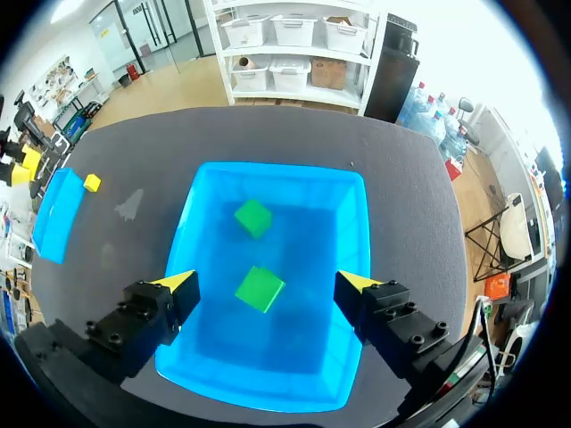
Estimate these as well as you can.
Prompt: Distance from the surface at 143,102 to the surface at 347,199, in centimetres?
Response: 286

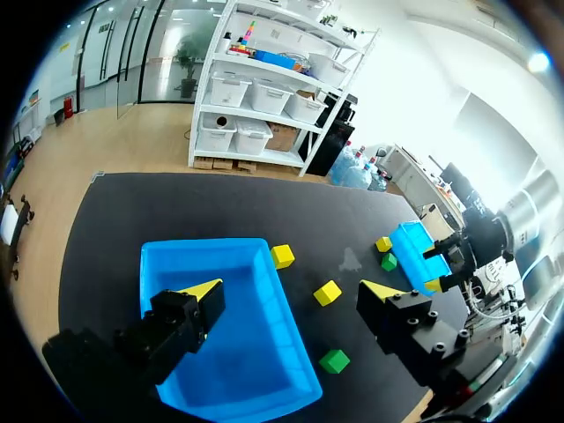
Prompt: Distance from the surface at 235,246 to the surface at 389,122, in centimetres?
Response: 314

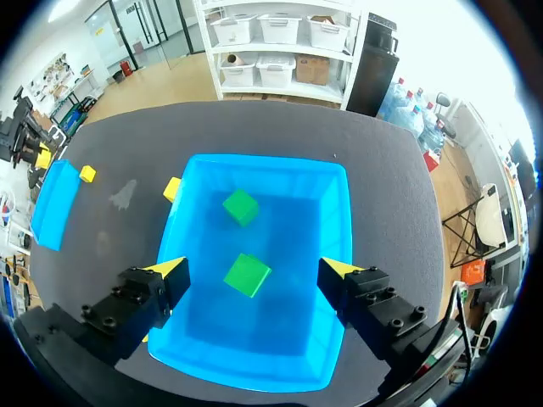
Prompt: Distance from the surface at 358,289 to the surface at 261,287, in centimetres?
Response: 14

